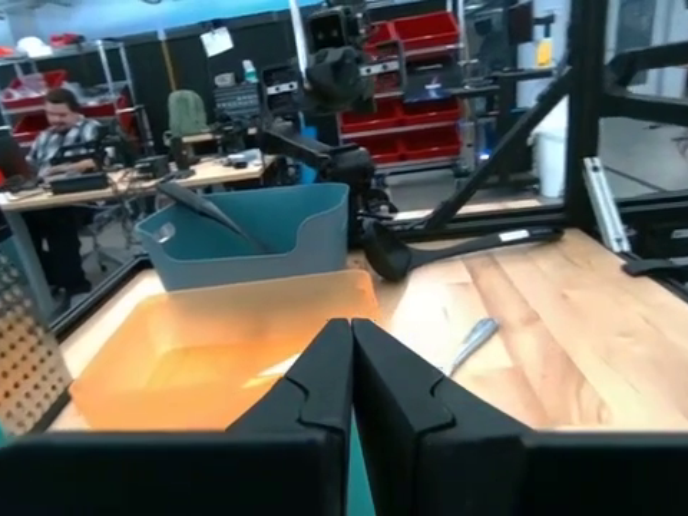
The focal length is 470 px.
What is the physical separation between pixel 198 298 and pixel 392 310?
8.96 inches

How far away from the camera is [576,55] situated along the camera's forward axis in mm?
666

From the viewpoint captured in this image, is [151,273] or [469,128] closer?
[151,273]

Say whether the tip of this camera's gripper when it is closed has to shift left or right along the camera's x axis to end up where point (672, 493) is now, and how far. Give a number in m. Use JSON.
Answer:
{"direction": "right", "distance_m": 0.024}

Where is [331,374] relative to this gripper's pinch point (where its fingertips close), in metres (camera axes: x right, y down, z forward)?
(-0.004, -0.001, -0.034)

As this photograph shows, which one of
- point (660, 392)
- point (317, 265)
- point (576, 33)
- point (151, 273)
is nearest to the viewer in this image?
point (660, 392)

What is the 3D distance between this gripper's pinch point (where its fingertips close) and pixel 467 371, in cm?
35.3

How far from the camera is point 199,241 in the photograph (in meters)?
0.668

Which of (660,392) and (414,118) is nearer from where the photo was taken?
(660,392)

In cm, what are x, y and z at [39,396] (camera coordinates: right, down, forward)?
(-28.5, 12.9, 40.9)

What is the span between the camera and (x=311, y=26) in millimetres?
577

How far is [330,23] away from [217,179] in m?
1.567

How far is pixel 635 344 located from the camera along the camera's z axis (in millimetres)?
450

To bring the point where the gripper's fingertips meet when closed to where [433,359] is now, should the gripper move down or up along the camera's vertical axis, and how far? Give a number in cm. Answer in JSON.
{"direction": "down", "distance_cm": 7.8}

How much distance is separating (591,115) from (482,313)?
363mm

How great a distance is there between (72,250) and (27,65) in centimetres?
208.0

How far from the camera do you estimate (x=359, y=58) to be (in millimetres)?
553

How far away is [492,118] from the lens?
3.789 meters

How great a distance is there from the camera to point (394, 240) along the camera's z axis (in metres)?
0.664

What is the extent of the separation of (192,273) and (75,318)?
0.205 m

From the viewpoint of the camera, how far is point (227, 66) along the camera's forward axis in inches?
144.75

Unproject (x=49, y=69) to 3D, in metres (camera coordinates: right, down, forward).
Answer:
(-2.436, -1.560, 3.640)

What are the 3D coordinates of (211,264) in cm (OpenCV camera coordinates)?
(-15.9, 0.8, 54.3)

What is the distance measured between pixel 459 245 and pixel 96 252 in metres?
3.077

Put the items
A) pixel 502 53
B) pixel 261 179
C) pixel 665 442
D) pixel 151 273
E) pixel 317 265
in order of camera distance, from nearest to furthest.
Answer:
1. pixel 665 442
2. pixel 317 265
3. pixel 151 273
4. pixel 261 179
5. pixel 502 53

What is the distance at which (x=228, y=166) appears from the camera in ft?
7.418

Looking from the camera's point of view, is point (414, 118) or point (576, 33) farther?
point (414, 118)
